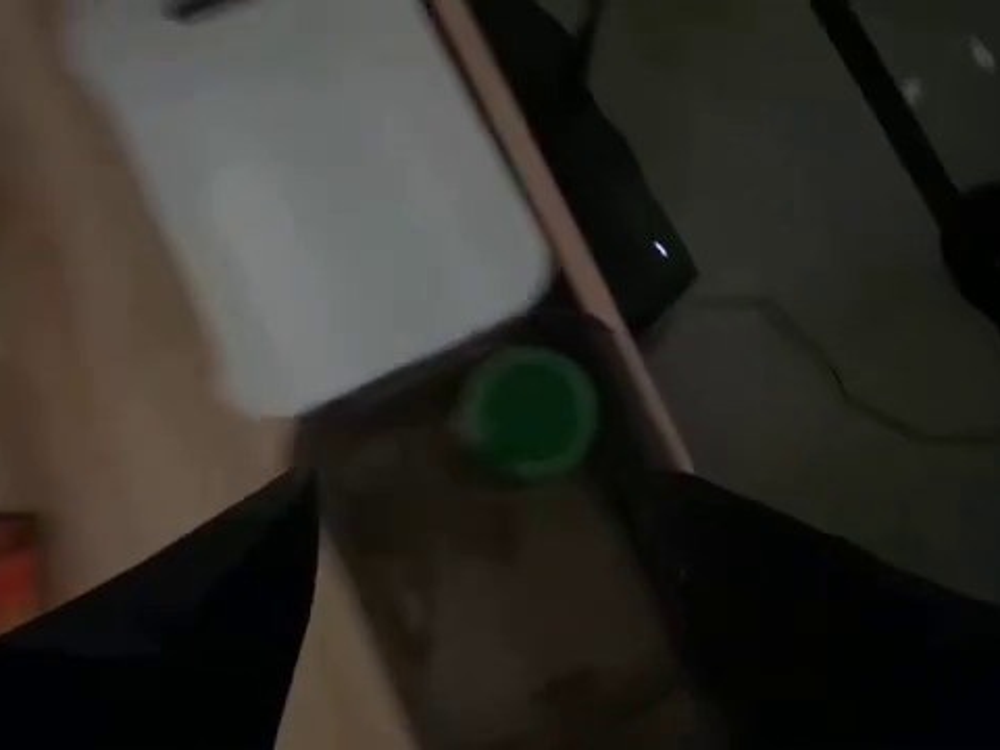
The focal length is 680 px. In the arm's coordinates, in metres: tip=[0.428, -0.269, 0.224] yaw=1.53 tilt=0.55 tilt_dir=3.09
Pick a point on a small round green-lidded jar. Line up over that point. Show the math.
Small round green-lidded jar: pixel (526, 407)
Going straight down, the gripper lands at: (449, 503)
Error right in the picture ≈ 0.023 m
Error up in the picture ≈ 0.031 m
Picture right, in the arm's axes = (cos(yaw), sin(yaw)) = (cos(1.53), sin(1.53)) = (0.041, 0.999)
Picture up, in the arm's axes = (-sin(yaw), cos(yaw)) = (-0.999, 0.041)
Move = error right * picture right + error up * picture up = 0.023 * (0.041, 0.999) + 0.031 * (-0.999, 0.041) = (-0.030, 0.024) m
Target = tip + move = (0.428, -0.269) + (-0.030, 0.024) = (0.398, -0.245) m
Length of the move = sqrt((-0.030)^2 + 0.024^2) = 0.038 m
Lined up already (within 0.02 m)? 0.038 >= 0.02, so no
